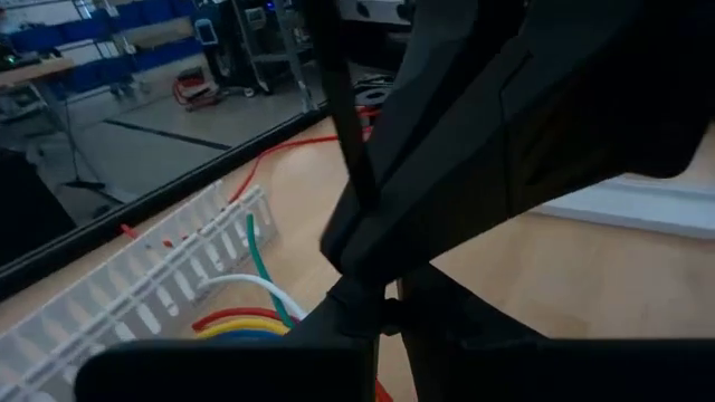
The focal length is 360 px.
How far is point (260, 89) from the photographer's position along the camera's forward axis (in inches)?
146.12

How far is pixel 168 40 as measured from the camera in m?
4.270

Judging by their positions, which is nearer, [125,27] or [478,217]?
[478,217]

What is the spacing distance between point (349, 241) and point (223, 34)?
3919mm

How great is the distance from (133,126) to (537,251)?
420.8 centimetres

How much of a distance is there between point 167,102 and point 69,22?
4.199 ft

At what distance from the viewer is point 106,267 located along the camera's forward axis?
0.791 ft

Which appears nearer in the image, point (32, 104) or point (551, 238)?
point (551, 238)

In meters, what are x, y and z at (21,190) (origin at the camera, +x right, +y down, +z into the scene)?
(-1.369, -0.056, 1.450)

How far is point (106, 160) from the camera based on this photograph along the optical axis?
2876 mm

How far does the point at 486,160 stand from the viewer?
0.064 m

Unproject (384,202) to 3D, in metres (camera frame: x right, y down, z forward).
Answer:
(0.005, 0.000, 0.072)

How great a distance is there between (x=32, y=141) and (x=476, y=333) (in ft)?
12.641

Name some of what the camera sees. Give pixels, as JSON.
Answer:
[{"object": "cables", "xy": [259, 334]}]

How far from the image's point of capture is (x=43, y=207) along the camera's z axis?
1.525 m

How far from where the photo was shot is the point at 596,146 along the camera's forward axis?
78 mm

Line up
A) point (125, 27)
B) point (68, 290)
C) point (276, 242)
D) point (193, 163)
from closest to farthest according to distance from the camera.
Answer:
point (68, 290), point (276, 242), point (193, 163), point (125, 27)

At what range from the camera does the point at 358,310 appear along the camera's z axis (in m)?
0.068
